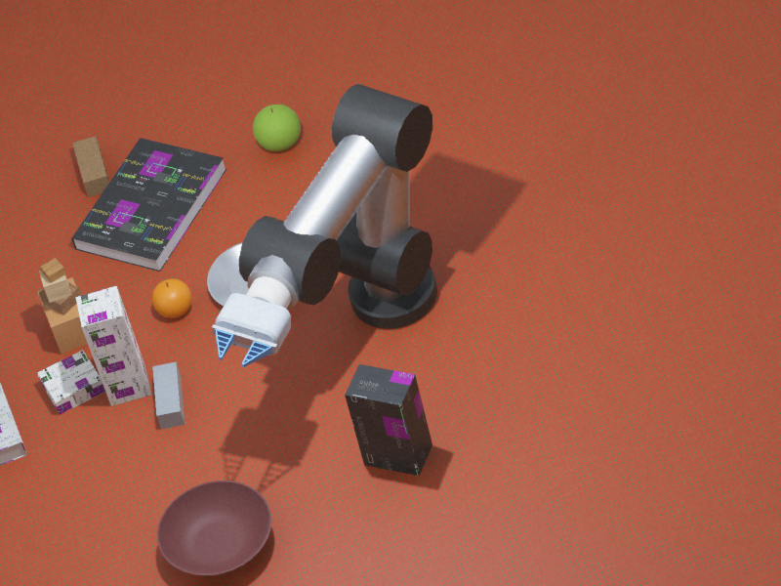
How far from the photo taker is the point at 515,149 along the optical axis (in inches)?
189.00

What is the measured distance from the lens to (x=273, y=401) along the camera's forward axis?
4.52m

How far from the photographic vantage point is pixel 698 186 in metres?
4.68

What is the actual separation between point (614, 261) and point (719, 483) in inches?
19.15

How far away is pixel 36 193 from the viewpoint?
4.92 metres

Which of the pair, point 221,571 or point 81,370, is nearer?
point 221,571

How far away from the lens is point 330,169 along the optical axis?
14.353 ft

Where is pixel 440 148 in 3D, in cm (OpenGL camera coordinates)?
(8.5, 24.3, -483.1)

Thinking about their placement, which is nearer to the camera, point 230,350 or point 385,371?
point 385,371

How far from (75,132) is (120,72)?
0.15 meters

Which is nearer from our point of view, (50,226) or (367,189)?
(367,189)

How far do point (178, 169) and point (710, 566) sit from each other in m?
1.23

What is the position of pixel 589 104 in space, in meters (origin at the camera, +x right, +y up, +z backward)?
(0.336, 0.318, -4.842)

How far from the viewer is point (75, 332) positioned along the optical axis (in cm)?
464.1

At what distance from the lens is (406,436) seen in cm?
430.6

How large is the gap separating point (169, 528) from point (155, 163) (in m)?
0.78

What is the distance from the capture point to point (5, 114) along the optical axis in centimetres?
506.3
